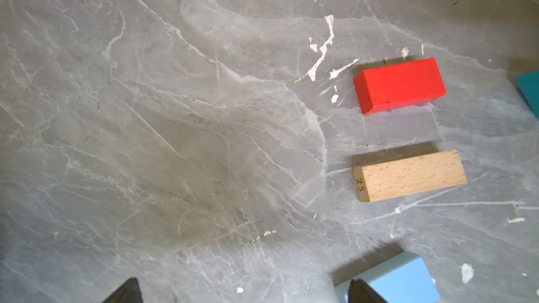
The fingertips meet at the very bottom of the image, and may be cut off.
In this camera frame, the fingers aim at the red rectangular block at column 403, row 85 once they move up.
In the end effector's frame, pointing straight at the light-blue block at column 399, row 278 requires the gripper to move down.
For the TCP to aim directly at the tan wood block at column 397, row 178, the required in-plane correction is 0.111 meters to the right and 0.009 meters up.
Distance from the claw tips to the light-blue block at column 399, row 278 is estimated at 0.119 meters.
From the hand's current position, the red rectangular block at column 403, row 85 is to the right.
